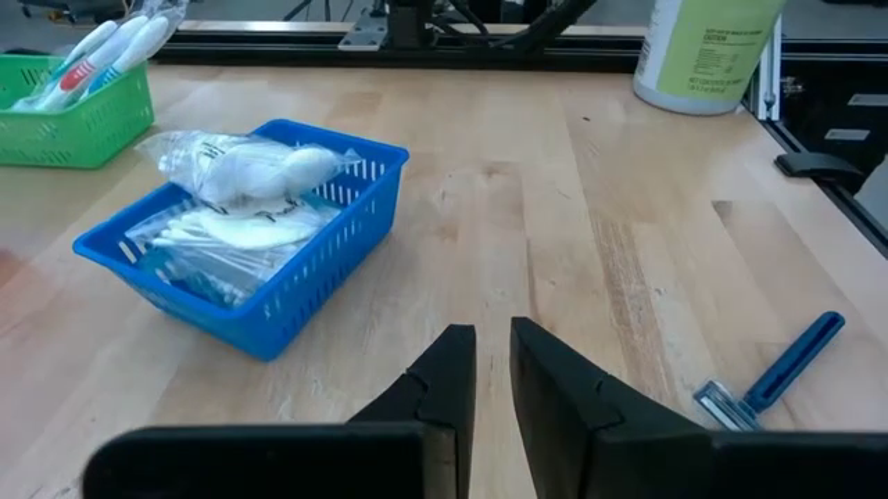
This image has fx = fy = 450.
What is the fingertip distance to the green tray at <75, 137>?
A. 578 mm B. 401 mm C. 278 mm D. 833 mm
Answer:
B
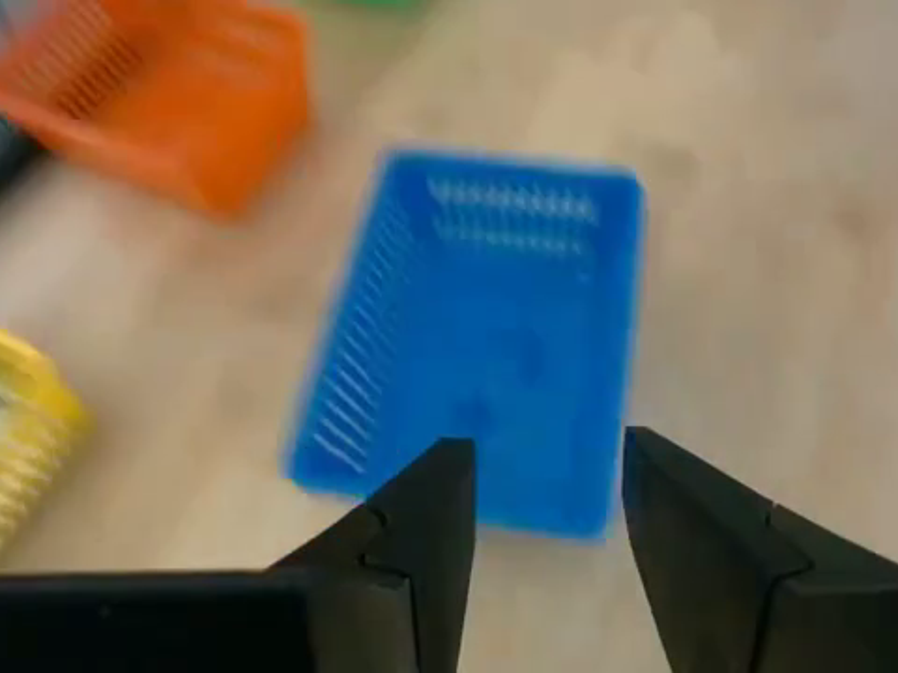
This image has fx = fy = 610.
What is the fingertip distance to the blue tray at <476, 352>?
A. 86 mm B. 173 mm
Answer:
B
